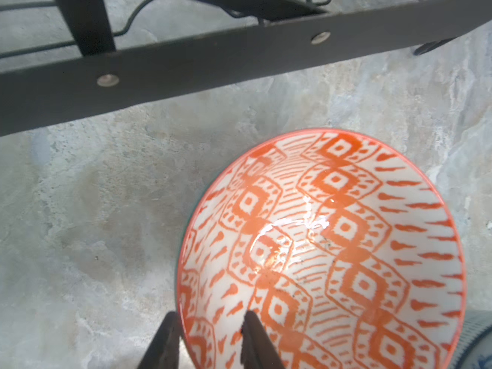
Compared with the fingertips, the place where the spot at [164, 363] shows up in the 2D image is lower.
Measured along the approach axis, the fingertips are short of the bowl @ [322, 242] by 1.9 inches.
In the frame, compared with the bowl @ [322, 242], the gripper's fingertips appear lower.
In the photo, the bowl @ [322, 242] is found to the right of the gripper.
